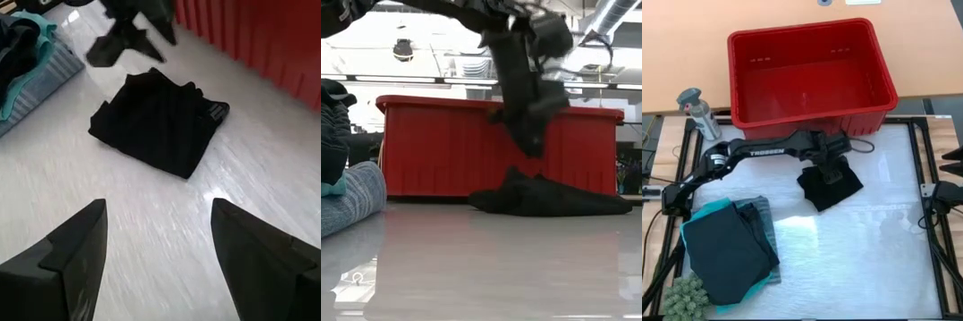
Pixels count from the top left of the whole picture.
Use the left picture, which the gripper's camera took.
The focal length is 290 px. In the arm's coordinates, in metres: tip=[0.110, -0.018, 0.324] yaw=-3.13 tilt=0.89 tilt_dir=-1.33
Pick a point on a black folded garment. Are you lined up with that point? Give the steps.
Black folded garment: pixel (156, 121)
Where the gripper would land if lowered vertically: (206, 290)
Offset right in the picture ≈ -0.050 m
Offset up in the picture ≈ 0.264 m
Picture right, in the arm's axes = (cos(yaw), sin(yaw)) = (cos(-3.13), sin(-3.13)) = (-1.000, -0.012)
Picture up, in the arm's axes = (-sin(yaw), cos(yaw)) = (0.012, -1.000)
Move = offset right × picture right + offset up × picture up = -0.050 × (-1.000, -0.012) + 0.264 × (0.012, -1.000) = (0.053, -0.263) m
Goal = tip + move = (0.110, -0.018) + (0.053, -0.263) = (0.163, -0.281) m
Distance to move = √(0.053² + (-0.263)²) = 0.268 m
Lined up (within 0.02 m)? 0.268 ≥ 0.02, so no
